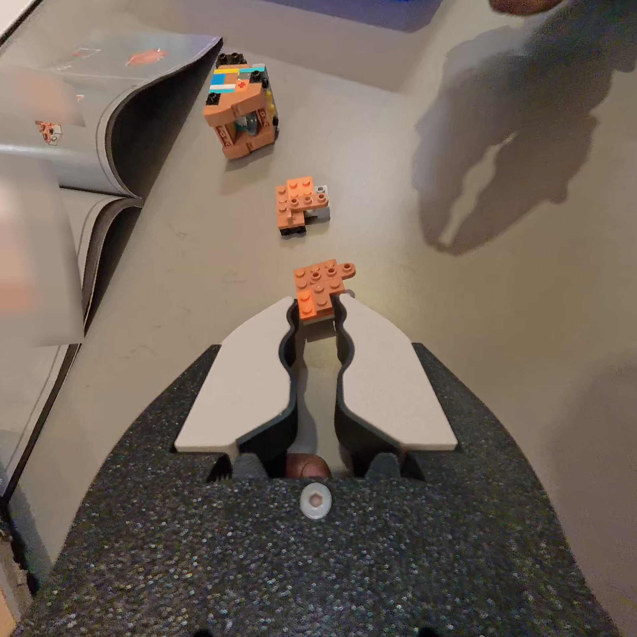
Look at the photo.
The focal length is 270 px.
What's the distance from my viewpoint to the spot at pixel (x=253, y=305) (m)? 0.158 m
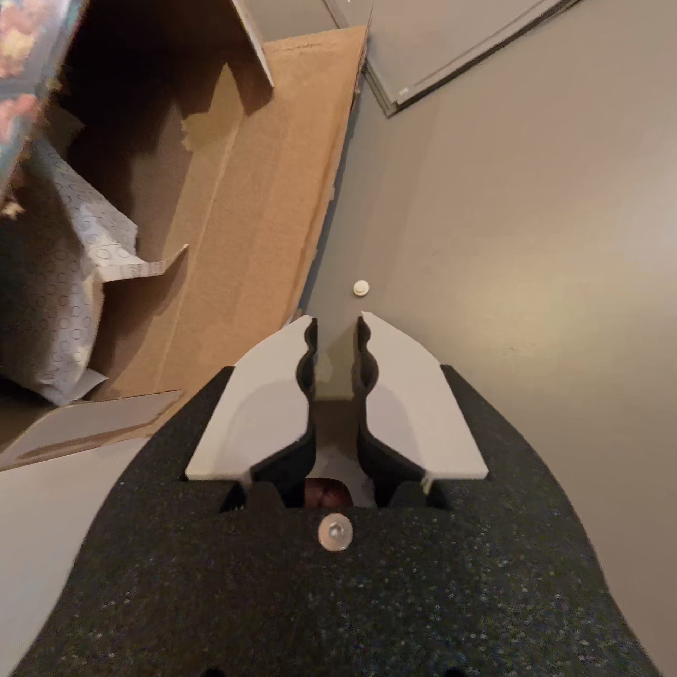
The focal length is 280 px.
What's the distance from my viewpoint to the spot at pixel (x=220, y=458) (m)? 0.066 m
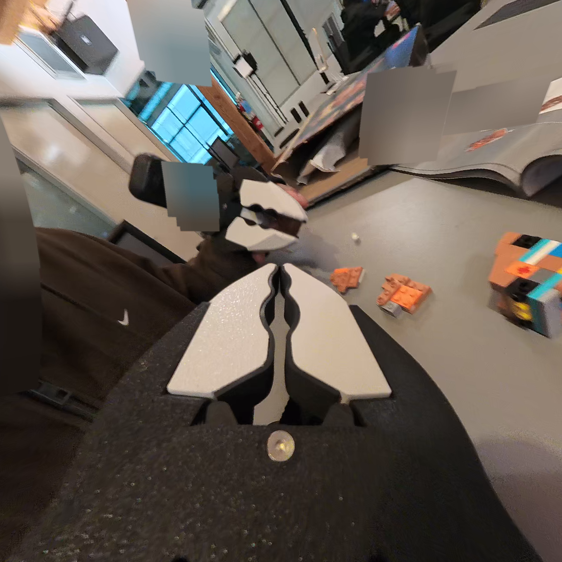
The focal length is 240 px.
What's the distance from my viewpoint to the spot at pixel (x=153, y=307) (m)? 0.329 m
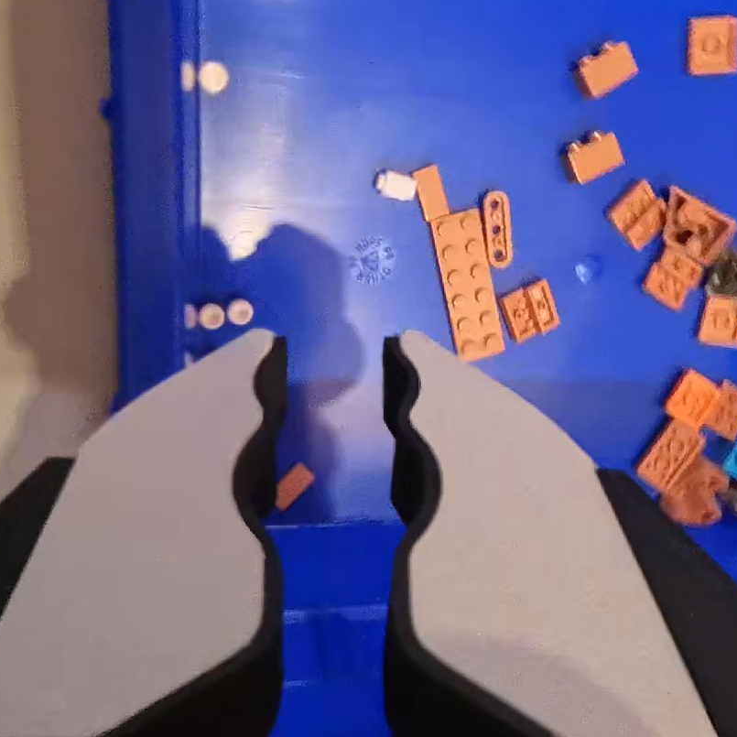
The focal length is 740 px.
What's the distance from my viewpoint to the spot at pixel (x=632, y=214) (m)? 0.253 m
